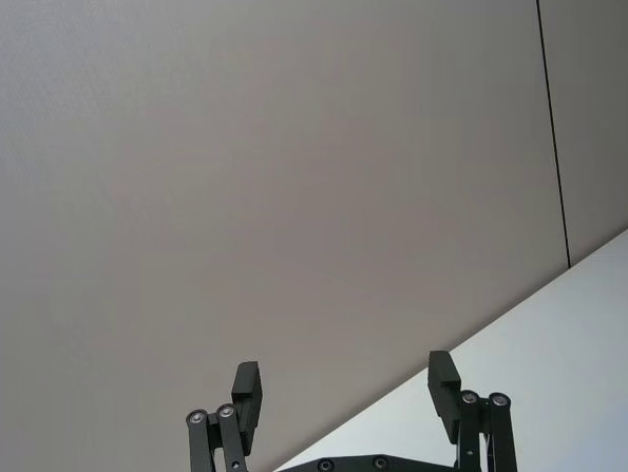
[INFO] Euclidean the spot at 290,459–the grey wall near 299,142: 30.2 cm
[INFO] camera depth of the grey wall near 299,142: 36.9 cm
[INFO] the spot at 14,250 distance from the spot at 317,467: 27.0 cm
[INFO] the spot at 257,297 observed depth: 37.0 cm
